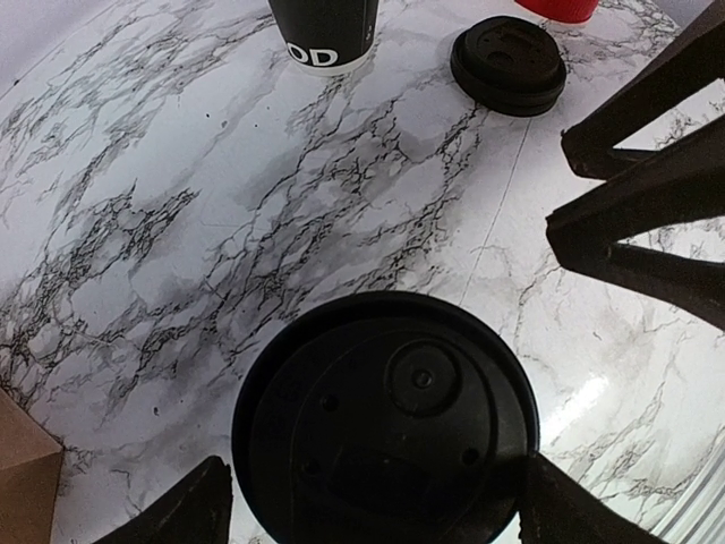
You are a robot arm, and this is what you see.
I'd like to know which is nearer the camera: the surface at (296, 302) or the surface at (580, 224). The surface at (580, 224) is in front.
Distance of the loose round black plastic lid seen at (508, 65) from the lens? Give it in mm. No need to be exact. Close to 228 mm.
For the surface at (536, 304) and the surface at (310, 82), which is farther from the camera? The surface at (310, 82), it's more distant.
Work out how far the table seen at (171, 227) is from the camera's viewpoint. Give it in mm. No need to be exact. It's about 229 mm away.
